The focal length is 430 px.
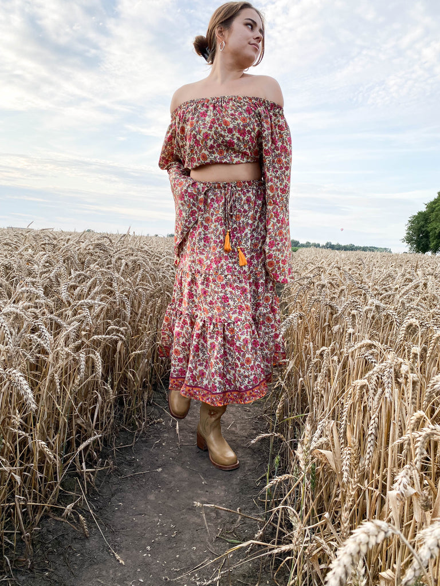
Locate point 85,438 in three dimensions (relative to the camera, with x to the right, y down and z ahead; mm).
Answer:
(-750, 810, 2404)

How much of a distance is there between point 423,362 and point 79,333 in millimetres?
1813

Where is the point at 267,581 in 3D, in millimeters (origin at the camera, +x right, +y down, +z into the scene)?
(185, 1116, 1668)

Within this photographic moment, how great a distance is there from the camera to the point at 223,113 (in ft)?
7.52

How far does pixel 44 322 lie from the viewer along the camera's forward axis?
7.27 ft

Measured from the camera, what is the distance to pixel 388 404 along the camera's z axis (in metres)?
1.32

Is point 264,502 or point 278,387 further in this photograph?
point 278,387

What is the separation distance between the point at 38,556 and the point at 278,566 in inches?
38.5

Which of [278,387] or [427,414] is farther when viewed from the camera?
[278,387]

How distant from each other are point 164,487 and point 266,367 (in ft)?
2.84

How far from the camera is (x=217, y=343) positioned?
2256mm

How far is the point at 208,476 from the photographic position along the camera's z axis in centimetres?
240

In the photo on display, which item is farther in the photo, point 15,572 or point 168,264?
point 168,264

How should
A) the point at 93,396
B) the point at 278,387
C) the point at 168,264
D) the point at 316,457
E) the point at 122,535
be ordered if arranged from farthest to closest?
the point at 168,264
the point at 278,387
the point at 93,396
the point at 122,535
the point at 316,457

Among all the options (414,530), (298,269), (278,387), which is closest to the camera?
(414,530)

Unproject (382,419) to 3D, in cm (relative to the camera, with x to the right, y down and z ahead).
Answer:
(54, 42, 143)

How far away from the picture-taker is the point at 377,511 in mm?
1271

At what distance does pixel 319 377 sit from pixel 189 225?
115cm

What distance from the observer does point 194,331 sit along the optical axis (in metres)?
2.36

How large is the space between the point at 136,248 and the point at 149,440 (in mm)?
2007

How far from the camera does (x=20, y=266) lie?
2625mm

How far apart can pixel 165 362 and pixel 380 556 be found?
2.40m

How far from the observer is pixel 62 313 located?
2527 mm
